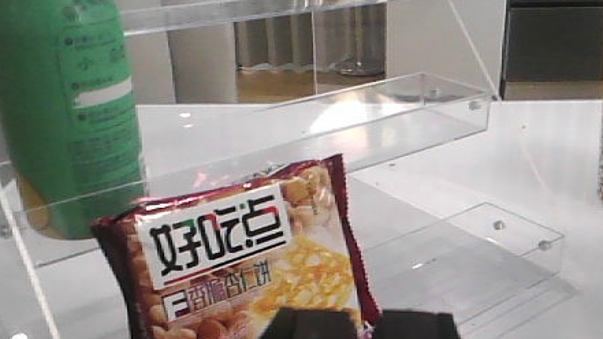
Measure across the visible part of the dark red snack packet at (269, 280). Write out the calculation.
True size ~ 14.0 cm
Endpoints: (129, 322), (361, 254)
Size in the image = sqrt((361 - 129)**2 + (322 - 254)**2) = 242 px
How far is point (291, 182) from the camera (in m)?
0.369
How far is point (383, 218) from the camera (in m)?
0.609
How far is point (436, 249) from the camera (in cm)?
55.5
